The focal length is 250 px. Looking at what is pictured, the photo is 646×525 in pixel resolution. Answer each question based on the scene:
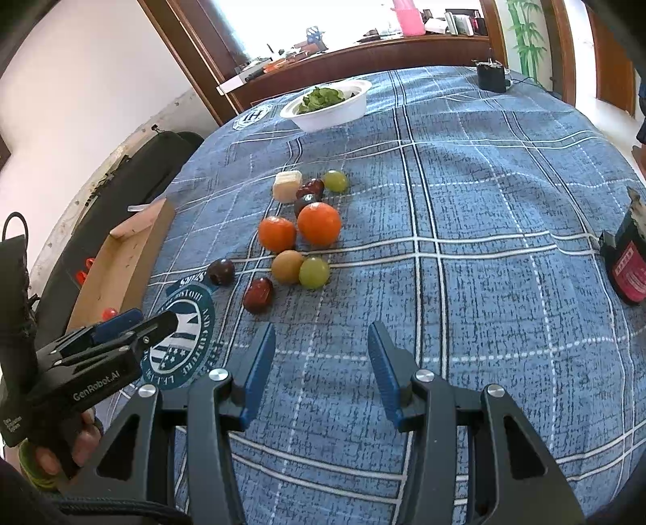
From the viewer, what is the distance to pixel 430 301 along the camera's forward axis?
14.2 centimetres

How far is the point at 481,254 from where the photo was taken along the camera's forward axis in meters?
0.145

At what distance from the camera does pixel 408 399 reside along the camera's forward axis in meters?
0.069

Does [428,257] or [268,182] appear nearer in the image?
[428,257]

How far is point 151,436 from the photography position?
0.146ft

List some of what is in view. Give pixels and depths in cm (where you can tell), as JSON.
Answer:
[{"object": "dark plum", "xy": [221, 271], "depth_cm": 21.0}, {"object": "dark red packet", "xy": [628, 266]}, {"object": "brown fruit", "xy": [287, 266], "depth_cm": 18.2}, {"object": "red date", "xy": [257, 295], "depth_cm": 18.2}]

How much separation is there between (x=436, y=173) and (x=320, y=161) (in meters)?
0.143

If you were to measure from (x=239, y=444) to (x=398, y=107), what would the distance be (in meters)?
0.425

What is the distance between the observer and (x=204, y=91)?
1068 millimetres

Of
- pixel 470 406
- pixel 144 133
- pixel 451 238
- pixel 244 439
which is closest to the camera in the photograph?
pixel 470 406

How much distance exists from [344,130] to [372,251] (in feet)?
0.702

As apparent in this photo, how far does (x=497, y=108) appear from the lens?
22.8cm

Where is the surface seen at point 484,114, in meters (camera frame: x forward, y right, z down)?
(0.228, 0.216, -0.199)

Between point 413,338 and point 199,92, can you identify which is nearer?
point 413,338

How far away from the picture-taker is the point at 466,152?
0.203m

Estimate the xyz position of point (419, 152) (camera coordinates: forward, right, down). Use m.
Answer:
(0.230, 0.106, -0.121)

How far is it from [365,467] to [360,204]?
0.663ft

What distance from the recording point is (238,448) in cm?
12.7
